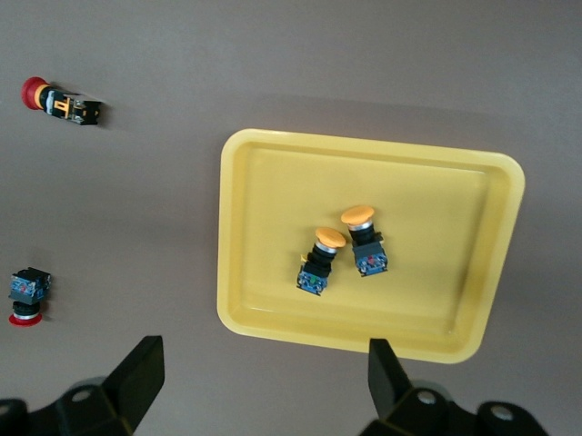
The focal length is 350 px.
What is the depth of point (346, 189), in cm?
42.4
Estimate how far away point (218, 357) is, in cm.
51.2
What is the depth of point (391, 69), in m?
0.383
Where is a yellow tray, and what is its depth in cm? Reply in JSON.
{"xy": [446, 203], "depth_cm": 41.4}
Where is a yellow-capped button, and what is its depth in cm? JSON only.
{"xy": [328, 236], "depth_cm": 41.2}
